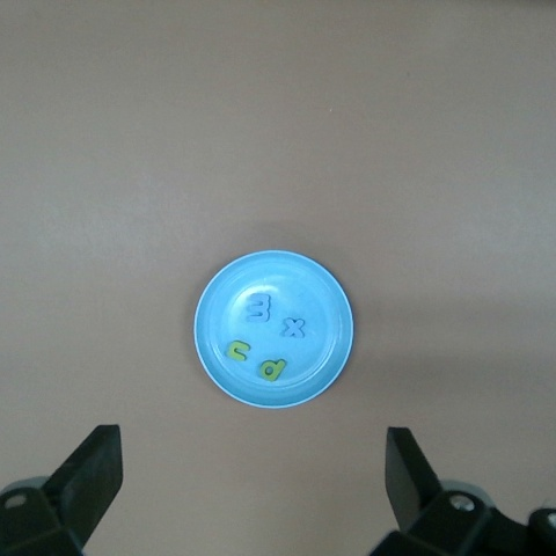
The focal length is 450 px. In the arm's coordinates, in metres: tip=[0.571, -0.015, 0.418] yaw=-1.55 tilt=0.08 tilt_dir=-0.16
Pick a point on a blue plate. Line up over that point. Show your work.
Blue plate: pixel (273, 317)
Spot straight below the gripper: (270, 328)
Error right in the picture ~ 0.006 m
Error up in the picture ~ 0.014 m
Picture right, in the arm's axes = (cos(yaw), sin(yaw)) = (cos(-1.55), sin(-1.55)) = (0.021, -1.000)
Picture up, in the arm's axes = (-sin(yaw), cos(yaw)) = (1.000, 0.021)
Move = error right * picture right + error up * picture up = 0.006 * (0.021, -1.000) + 0.014 * (1.000, 0.021) = (0.014, -0.006) m
Target = tip + move = (0.571, -0.015) + (0.014, -0.006) = (0.585, -0.021) m
Length of the move = sqrt(0.014**2 + (-0.006)**2) = 0.015 m
Lined up already (within 0.02 m)? 0.015 < 0.02, so yes
